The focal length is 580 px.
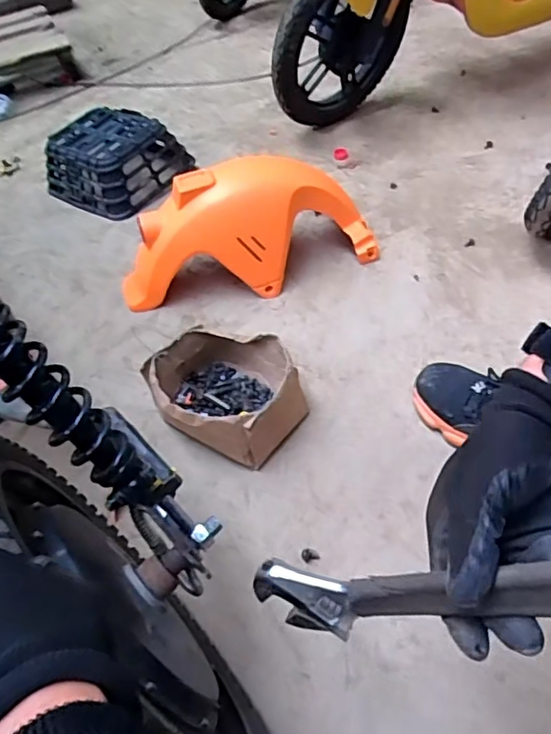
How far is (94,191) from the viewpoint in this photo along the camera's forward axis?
1.279 meters

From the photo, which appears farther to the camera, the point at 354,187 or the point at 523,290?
the point at 354,187

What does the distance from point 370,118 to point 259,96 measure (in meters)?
0.384

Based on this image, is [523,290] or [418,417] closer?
[418,417]

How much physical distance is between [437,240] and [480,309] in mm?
205

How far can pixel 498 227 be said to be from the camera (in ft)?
3.519

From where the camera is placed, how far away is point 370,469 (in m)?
0.752

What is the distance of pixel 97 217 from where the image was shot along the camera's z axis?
4.233 ft

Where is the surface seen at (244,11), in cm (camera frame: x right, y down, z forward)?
(-11.9, -136.5, 221.6)

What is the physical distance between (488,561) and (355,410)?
1.734 ft

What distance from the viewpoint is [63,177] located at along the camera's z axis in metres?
1.335

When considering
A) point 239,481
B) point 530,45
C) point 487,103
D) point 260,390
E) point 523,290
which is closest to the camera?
point 239,481

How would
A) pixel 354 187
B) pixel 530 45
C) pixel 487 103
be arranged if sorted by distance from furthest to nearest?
1. pixel 530 45
2. pixel 487 103
3. pixel 354 187

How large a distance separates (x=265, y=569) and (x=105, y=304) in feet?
2.551

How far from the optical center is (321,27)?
124.8 cm

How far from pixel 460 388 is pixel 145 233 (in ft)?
1.926

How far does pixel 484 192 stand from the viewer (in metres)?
1.161

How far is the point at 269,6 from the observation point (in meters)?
2.236

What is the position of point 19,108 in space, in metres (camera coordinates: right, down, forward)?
(-0.801, -0.808, 1.810)

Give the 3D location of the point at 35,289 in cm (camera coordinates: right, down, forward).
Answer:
(-47.1, -15.3, 113.6)

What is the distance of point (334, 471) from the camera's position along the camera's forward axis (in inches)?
29.73

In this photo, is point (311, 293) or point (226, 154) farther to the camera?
point (226, 154)

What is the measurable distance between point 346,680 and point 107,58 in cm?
213.3
